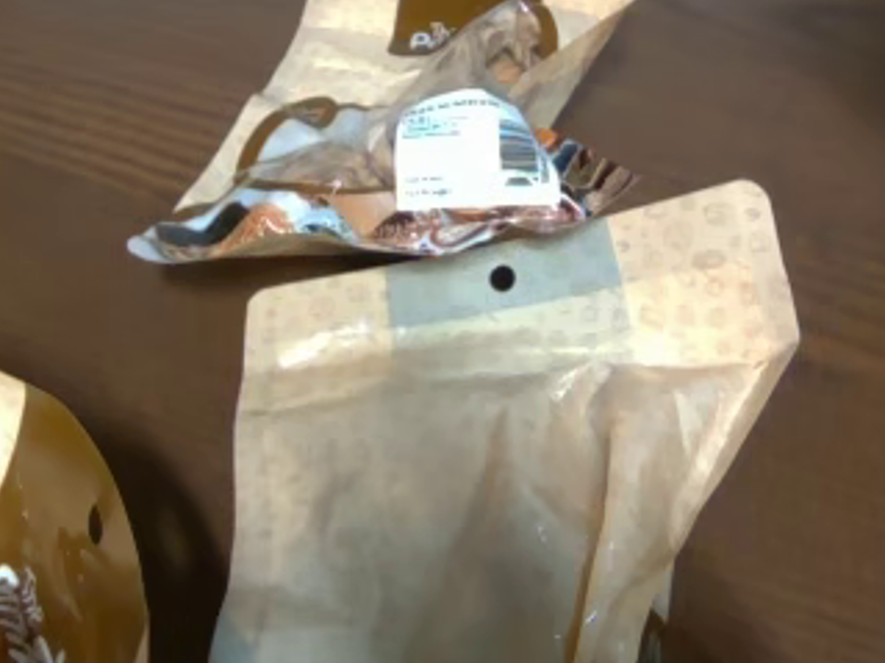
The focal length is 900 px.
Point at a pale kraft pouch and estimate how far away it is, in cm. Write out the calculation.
Position in the image: (492, 431)
Endpoints: (237, 454), (733, 454)
Apparent span = 733 - 237 = 496 px
Physical span ≈ 12.4 cm
Distance from the camera = focal length × physical span / apparent span = 900 × 12.4 / 496 = 22.5 cm
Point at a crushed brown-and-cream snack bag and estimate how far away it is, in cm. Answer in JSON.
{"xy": [392, 153], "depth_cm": 28.7}
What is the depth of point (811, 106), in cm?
40.3
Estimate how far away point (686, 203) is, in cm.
23.7
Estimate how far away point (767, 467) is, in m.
0.258
